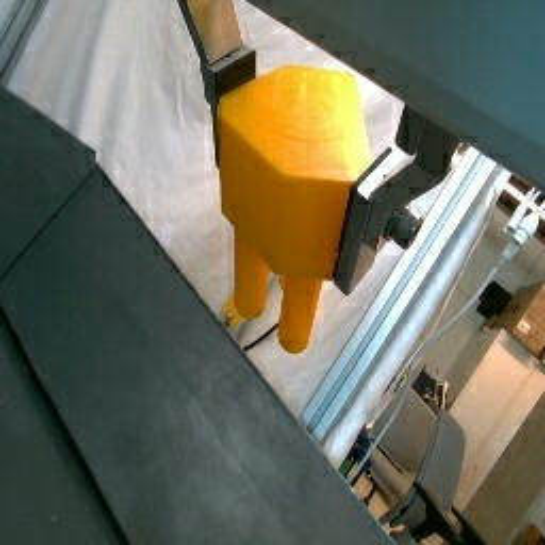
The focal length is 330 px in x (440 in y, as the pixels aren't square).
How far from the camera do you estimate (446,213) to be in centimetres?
46.6

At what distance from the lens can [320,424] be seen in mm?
469

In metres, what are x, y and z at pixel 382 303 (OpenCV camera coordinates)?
(0.165, 0.031, 0.473)

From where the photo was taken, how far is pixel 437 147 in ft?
0.28

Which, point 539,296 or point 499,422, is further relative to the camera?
point 539,296

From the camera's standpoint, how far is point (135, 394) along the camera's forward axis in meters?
0.39

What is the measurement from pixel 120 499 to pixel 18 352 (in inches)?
7.36

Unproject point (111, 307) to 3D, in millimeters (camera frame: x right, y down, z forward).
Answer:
(-206, 33, 443)

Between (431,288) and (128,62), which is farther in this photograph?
(128,62)

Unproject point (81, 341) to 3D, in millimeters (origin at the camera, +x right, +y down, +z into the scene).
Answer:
(-227, 62, 408)

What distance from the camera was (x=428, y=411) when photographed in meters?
2.93

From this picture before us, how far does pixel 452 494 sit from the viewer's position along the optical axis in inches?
69.36

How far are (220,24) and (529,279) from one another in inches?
226.59

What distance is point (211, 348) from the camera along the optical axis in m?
0.45

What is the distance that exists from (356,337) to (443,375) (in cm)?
484.1

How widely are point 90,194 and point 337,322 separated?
42.5 cm

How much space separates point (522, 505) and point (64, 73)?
327.9cm

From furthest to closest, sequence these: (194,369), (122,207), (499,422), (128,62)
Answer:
(499,422) → (128,62) → (122,207) → (194,369)

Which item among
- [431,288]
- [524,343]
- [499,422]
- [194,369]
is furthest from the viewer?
[524,343]

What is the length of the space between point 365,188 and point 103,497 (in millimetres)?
355

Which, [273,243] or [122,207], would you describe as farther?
[122,207]

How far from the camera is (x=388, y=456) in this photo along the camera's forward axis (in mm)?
2862

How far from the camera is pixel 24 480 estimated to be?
11.77 inches
